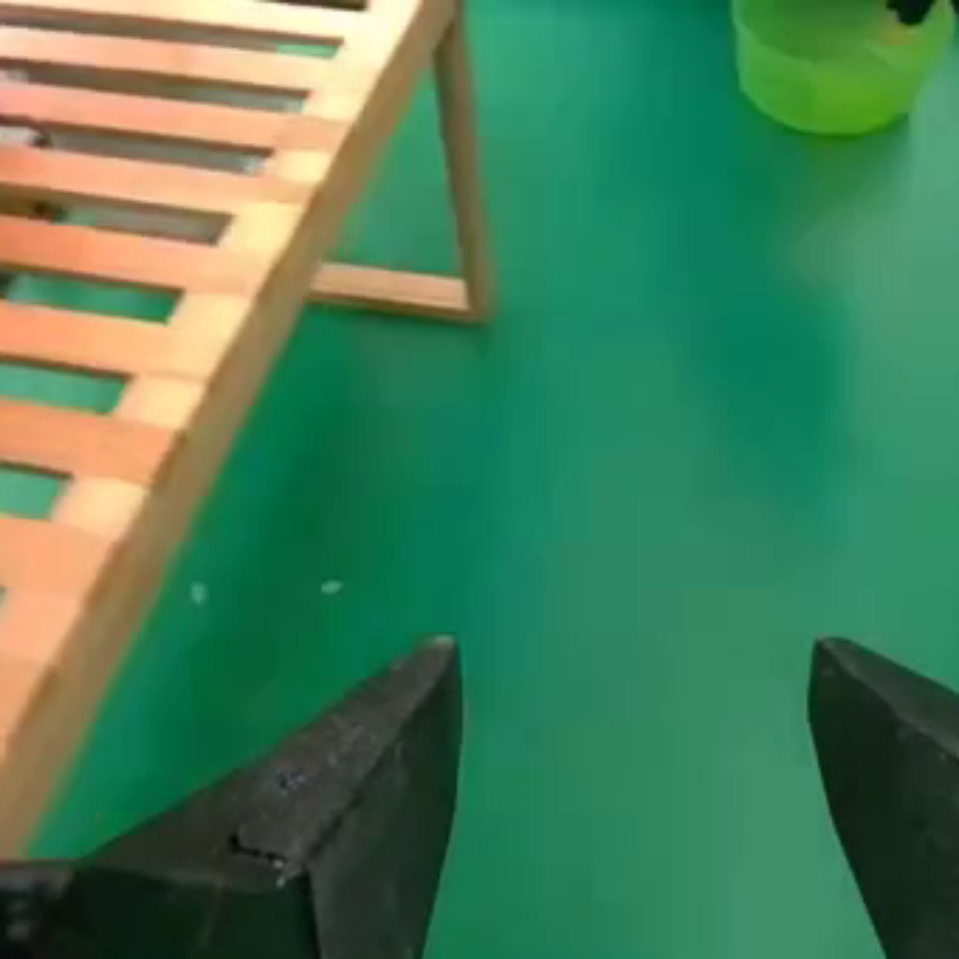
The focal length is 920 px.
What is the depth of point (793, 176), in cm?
48.3
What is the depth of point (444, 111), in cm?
34.1
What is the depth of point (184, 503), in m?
0.19
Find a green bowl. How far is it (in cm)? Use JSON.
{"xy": [833, 66], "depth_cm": 47.8}
